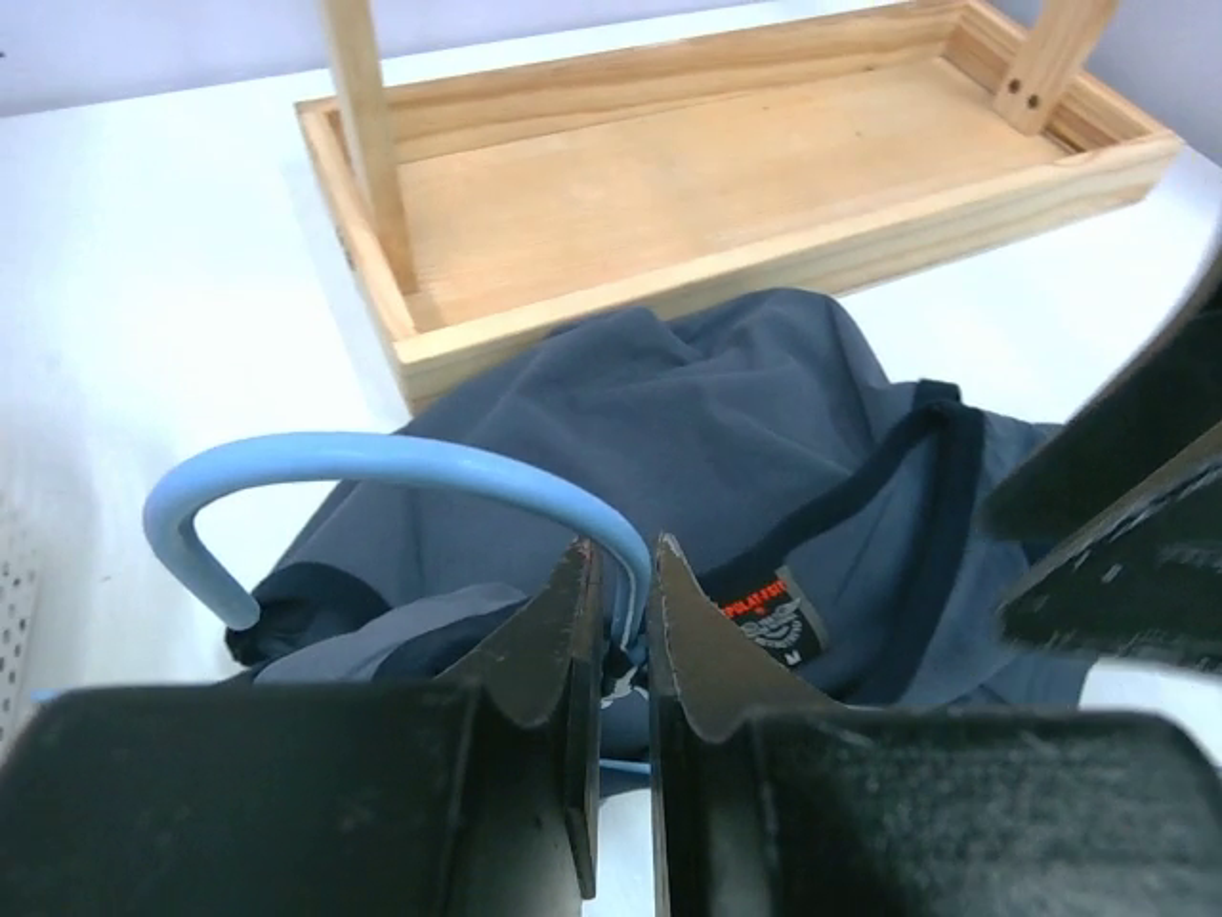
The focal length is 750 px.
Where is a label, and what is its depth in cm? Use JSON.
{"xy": [770, 606], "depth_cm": 31.3}
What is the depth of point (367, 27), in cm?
32.1
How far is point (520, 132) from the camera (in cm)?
53.4
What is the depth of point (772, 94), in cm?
59.9
